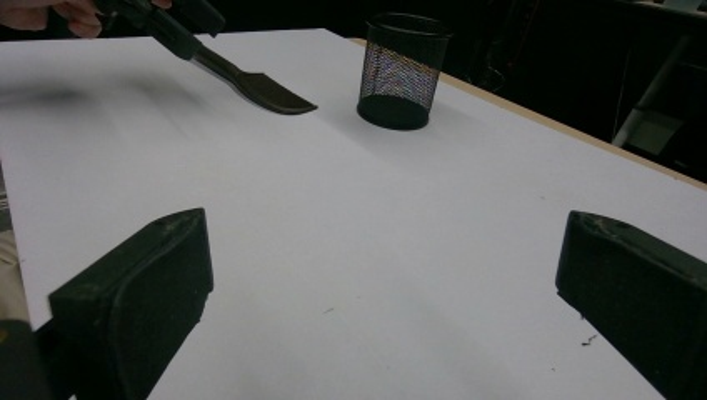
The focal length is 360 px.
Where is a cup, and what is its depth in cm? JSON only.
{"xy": [409, 37], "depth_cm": 32.8}
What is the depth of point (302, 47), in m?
0.589
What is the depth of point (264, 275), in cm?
20.7
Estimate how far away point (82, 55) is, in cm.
44.6
